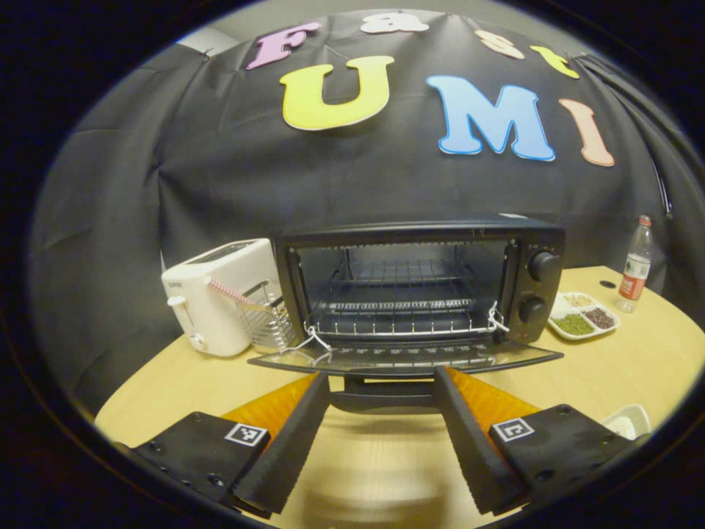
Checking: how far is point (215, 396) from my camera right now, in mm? About 236 mm
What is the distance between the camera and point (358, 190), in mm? About 532 mm
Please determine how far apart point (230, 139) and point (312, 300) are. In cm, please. About 61.7 cm
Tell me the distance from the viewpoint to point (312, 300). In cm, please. About 32.0 cm
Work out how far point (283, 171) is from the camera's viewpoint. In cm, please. About 54.6 cm
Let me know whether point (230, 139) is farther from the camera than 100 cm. No
